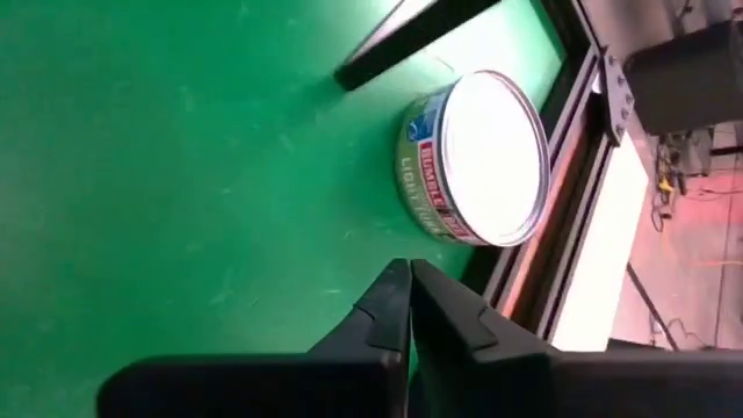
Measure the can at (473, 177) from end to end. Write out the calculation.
Real span ≈ 8.5 cm
Edges: (473, 73), (473, 244)
Apparent span = 244 - 73 = 171 px
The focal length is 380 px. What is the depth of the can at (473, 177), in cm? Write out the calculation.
Distance from the camera = focal length × real span / apparent span = 380 × 8.5 / 171 = 18.9 cm
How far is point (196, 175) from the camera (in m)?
0.137
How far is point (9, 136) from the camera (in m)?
0.107
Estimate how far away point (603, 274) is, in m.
0.352
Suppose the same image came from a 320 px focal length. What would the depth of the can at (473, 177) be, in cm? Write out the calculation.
Distance from the camera = focal length × real span / apparent span = 320 × 8.5 / 171 = 15.9 cm
